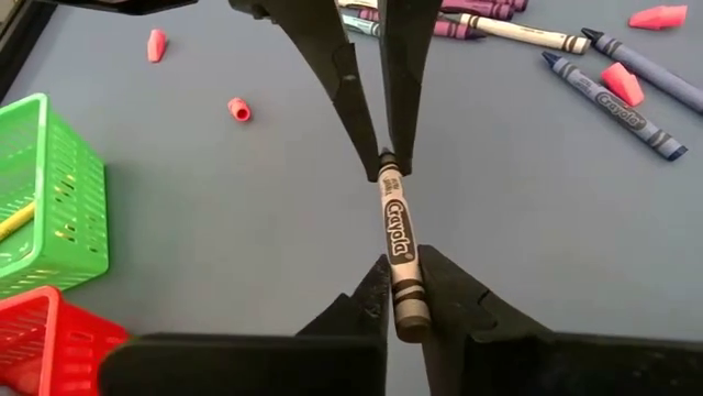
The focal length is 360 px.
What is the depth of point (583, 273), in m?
0.169
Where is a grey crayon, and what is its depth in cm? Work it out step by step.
Position in the image: (657, 139)
Edges: (543, 53), (679, 155)
Span in pixels = √((679 − 543)² + (155 − 53)²) = 170 px
Actual span ≈ 9.0 cm
Depth = focal length × actual span / span in pixels = 360 × 9.0 / 170 = 19.1 cm
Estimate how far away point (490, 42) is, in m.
0.232
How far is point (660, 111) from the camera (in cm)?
19.2
